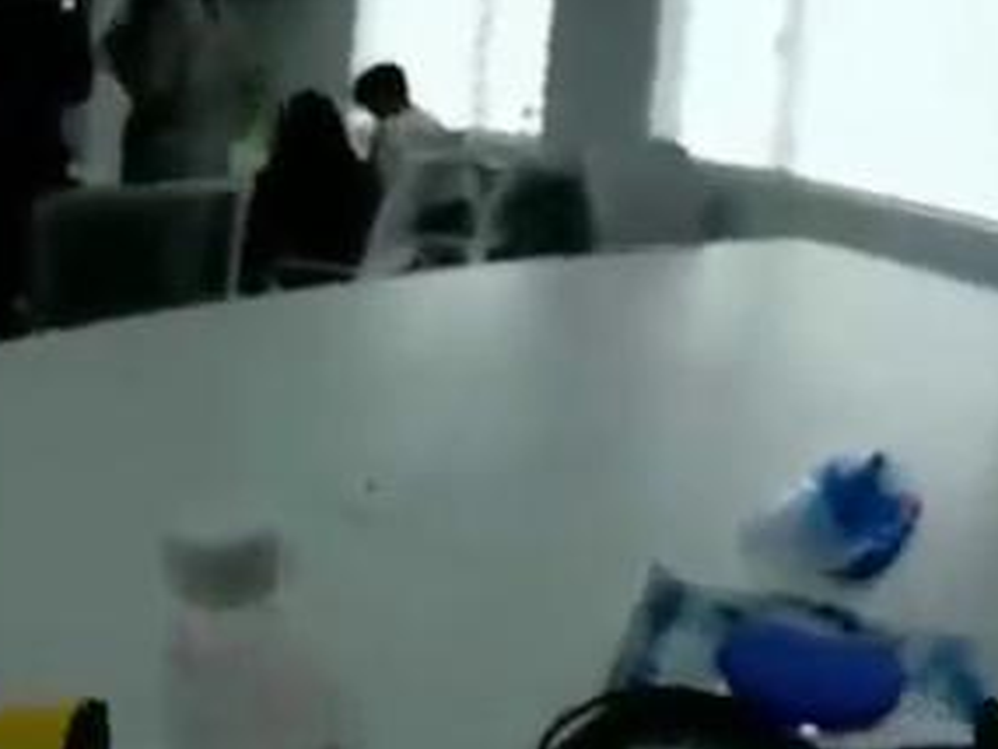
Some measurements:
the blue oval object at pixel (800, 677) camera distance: 35.3 cm
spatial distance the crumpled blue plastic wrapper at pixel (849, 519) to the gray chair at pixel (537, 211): 246.6 cm
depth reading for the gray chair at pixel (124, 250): 111.5 cm
